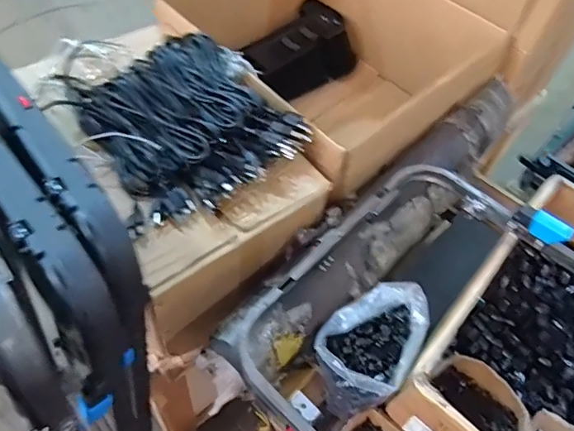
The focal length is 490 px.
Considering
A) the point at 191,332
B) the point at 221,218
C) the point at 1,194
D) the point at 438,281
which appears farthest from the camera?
the point at 438,281

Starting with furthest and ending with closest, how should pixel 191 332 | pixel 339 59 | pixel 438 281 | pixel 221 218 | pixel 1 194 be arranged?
pixel 339 59 → pixel 438 281 → pixel 191 332 → pixel 221 218 → pixel 1 194

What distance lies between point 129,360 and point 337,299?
319 mm

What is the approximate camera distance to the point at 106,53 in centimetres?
93.1

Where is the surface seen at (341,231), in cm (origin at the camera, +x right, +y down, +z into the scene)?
(8.5, 2.4, 76.9)

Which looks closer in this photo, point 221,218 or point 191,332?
point 221,218

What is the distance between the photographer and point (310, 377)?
901 mm

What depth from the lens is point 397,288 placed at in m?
0.786

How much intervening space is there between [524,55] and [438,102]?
0.269 metres

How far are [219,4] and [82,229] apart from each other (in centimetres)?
95.9

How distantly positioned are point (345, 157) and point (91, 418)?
51.7cm

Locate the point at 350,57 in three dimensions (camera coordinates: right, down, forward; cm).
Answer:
(16.7, -41.4, 126.7)

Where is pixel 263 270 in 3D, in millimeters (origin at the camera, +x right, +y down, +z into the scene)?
(-40, 90, 827)

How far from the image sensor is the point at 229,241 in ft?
2.377

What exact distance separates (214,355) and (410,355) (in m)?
0.280

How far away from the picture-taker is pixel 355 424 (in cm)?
79.0

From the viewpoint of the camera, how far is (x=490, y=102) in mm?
1010

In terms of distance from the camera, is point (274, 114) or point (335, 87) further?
point (335, 87)

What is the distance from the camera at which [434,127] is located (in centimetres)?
97.7

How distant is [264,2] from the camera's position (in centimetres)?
133.3

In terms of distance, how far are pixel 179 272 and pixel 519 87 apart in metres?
0.931

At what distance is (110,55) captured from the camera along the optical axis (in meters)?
0.927
